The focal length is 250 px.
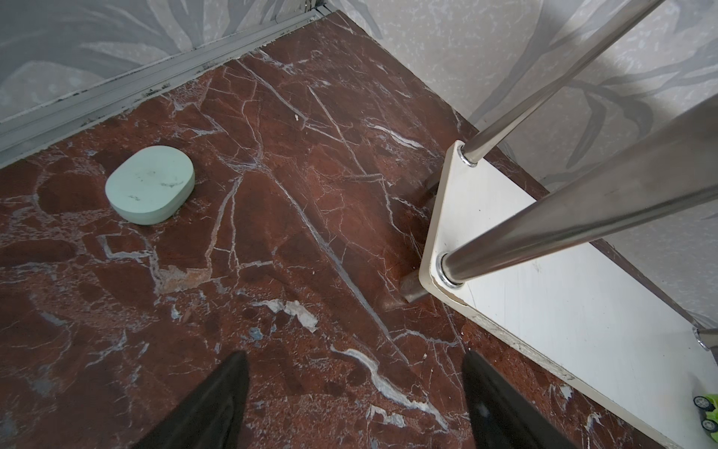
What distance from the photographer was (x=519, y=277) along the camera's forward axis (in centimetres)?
25.5

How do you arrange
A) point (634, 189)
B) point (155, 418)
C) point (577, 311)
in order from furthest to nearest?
point (577, 311), point (155, 418), point (634, 189)

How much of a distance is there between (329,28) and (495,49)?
0.295 m

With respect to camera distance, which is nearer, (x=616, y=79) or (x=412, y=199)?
(x=412, y=199)

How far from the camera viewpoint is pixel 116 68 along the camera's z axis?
27.6 centimetres

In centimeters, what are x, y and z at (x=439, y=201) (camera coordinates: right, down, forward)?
(8.4, -2.0, 25.8)

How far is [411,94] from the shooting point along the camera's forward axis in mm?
453

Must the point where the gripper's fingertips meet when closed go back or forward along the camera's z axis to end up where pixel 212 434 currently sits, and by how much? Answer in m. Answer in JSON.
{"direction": "back", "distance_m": 0.018}

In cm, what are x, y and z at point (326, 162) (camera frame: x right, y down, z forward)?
(-3.6, -6.7, 29.7)

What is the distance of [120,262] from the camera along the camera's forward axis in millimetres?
176

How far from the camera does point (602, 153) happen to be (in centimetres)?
48.4

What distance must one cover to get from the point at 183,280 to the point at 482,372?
0.200 meters

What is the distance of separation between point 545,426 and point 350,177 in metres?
0.267

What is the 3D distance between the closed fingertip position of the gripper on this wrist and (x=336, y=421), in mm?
133

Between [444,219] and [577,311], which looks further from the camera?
[577,311]

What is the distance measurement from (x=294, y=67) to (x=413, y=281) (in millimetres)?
305

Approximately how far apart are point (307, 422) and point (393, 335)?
9.8cm

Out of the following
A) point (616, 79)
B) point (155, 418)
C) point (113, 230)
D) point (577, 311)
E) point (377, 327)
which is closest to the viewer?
point (155, 418)

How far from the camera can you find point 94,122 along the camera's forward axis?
0.678 ft

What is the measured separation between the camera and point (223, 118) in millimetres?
261

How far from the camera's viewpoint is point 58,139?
0.192m

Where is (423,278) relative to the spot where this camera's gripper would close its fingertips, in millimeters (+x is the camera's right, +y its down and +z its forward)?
(56, -7, 120)

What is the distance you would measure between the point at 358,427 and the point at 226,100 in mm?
318

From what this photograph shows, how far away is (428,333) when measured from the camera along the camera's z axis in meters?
0.258

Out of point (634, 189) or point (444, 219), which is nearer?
point (634, 189)

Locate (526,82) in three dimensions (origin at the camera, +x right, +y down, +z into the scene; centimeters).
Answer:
(30.9, -24.2, 46.2)

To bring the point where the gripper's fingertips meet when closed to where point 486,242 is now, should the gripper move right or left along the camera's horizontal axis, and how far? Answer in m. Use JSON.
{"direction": "right", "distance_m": 0.092}
